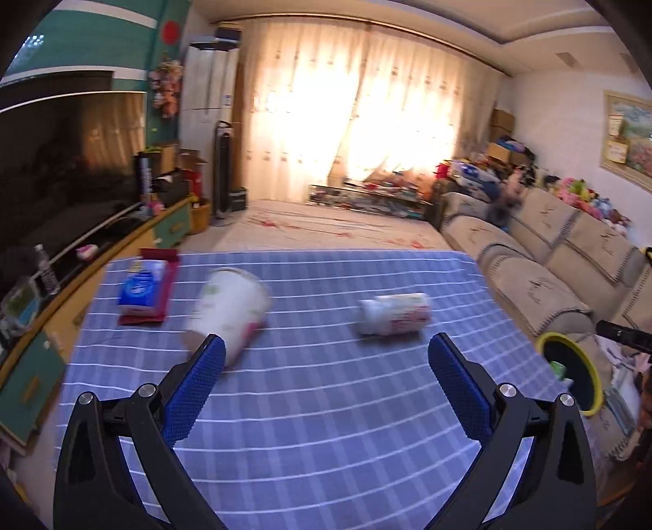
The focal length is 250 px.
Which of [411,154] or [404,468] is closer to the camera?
[404,468]

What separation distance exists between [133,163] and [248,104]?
1445mm

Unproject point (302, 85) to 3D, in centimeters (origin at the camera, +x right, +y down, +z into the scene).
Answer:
(-22.1, -188.5, 207.2)

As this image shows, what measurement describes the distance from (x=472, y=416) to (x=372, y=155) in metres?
2.77

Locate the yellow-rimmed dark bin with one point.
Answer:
(571, 371)

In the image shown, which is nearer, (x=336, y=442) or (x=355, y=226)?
(x=336, y=442)

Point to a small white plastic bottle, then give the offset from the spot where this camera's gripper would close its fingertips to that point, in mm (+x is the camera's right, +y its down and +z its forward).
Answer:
[395,312], offset (77, 12, 128)

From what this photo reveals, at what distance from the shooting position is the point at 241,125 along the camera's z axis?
2.27 metres

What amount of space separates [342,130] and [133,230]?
84.44 inches

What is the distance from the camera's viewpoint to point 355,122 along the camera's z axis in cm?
228.9

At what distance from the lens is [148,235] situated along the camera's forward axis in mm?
1272

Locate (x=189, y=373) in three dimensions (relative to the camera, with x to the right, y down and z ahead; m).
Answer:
(-0.048, 0.037, 0.075)

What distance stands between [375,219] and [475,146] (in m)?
1.63

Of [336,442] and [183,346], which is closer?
[336,442]

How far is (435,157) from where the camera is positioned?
243.3cm

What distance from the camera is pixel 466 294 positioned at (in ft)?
1.22

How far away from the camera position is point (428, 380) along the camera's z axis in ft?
0.75

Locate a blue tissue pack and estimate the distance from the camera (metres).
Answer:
(142, 287), 0.234 metres

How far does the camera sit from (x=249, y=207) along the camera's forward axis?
2.15 metres

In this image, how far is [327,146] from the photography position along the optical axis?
242.2 cm
